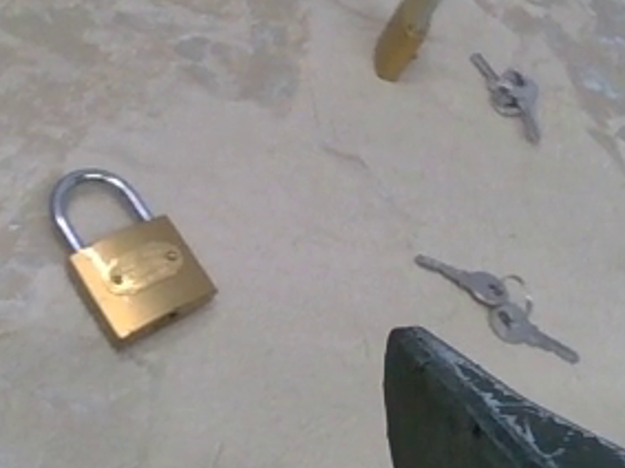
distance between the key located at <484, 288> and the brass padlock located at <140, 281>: 5.1 inches.
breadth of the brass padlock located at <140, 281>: 1.4 inches.
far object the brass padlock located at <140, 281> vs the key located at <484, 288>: The key.
